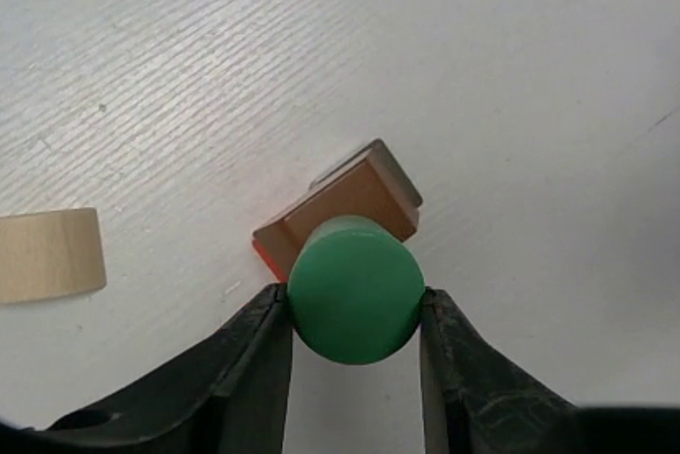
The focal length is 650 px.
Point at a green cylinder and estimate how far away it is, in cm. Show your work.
Position in the image: (357, 285)
Opposite edges: (320, 355), (390, 234)
Span in pixels = sqrt((390 - 320)**2 + (355 - 234)**2) = 140 px
Physical span ~ 3.0 cm
Depth = focal length * physical span / span in pixels = 650 * 3.0 / 140 = 13.9 cm
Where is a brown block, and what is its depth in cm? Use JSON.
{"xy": [368, 186], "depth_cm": 20.5}
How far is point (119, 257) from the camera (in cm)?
24.2
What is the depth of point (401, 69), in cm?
26.0
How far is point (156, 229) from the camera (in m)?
0.244
